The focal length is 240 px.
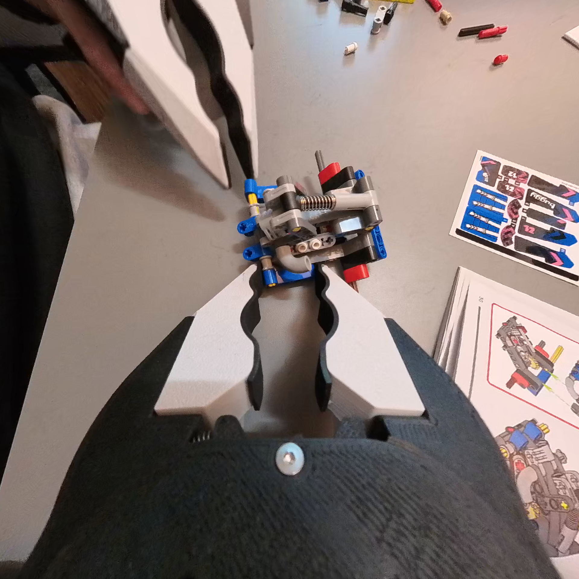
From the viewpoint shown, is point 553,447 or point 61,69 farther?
point 61,69

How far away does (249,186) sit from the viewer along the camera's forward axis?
0.141 metres

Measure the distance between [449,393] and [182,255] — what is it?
6.03 inches

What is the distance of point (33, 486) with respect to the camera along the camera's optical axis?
0.399 ft

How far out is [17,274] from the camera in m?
0.175

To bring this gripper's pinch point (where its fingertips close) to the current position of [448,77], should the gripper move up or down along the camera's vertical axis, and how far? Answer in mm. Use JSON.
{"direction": "up", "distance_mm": 164}

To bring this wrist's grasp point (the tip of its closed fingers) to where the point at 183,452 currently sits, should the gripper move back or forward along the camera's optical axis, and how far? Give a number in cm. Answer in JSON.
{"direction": "back", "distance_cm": 10.2}

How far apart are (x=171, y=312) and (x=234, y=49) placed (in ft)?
0.479

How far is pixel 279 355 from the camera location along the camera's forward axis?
0.141 m

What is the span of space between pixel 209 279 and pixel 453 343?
148 millimetres

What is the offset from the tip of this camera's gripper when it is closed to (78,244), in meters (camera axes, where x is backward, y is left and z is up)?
(-0.005, 0.137, 0.015)

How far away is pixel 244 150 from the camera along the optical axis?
14.1cm

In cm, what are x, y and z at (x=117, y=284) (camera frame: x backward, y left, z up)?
(-15.1, 10.7, 0.3)

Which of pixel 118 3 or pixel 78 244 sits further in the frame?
pixel 78 244

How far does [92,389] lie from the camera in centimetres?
13.4

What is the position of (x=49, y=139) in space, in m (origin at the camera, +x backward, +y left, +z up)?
(-0.218, 0.216, 0.135)

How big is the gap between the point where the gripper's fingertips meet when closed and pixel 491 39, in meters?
0.283

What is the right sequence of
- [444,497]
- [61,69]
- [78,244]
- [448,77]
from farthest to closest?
[61,69], [448,77], [78,244], [444,497]

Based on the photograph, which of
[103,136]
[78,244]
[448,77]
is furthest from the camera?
[448,77]

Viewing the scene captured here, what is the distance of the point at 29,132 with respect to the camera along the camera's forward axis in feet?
0.669

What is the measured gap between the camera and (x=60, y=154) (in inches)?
9.13

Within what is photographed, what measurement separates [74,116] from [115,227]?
23.1cm

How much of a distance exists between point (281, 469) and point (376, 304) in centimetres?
11.8

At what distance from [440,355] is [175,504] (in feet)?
0.462

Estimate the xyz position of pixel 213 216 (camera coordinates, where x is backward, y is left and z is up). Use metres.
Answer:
(-0.165, 0.051, 0.050)

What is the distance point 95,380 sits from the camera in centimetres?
13.6

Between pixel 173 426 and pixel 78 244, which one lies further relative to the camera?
pixel 78 244
